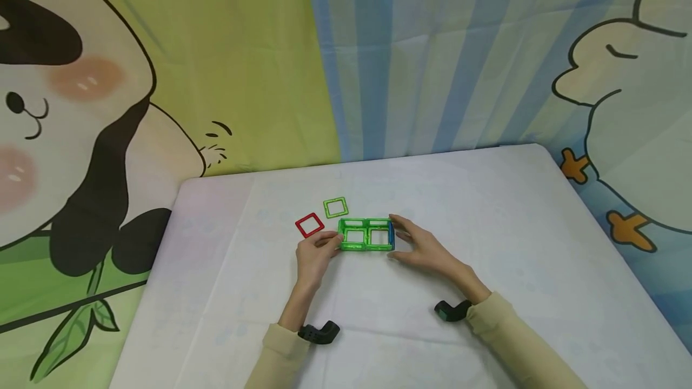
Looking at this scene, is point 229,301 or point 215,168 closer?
point 229,301

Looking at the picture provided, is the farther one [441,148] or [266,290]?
[441,148]

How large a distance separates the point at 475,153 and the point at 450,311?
1.532 ft

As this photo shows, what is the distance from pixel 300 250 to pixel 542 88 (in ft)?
2.11

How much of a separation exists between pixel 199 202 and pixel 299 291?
425 mm

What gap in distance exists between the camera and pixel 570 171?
0.65 metres

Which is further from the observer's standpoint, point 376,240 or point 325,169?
point 325,169

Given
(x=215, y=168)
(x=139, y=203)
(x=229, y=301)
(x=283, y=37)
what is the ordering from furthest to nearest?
(x=215, y=168) > (x=139, y=203) > (x=229, y=301) > (x=283, y=37)

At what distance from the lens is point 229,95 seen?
49.6 centimetres

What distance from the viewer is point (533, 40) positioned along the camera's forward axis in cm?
46.3

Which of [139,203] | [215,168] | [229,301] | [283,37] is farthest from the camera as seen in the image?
[215,168]

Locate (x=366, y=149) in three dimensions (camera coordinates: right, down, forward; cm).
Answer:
(4.6, -13.2, 65.9)

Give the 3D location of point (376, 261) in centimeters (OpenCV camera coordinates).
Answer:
(6.1, 15.7, 54.2)

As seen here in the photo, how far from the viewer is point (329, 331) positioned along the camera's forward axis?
430 millimetres

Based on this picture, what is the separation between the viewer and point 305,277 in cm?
42.9

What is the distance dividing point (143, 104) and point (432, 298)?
698 mm

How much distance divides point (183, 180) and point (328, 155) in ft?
1.35

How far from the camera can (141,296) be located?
0.54 meters

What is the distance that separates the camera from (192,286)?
0.55m

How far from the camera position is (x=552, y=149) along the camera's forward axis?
2.304ft

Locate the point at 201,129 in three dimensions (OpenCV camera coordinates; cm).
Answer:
(-32.9, -16.2, 56.5)

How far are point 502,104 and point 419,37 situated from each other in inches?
11.66

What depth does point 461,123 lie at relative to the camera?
61.7cm
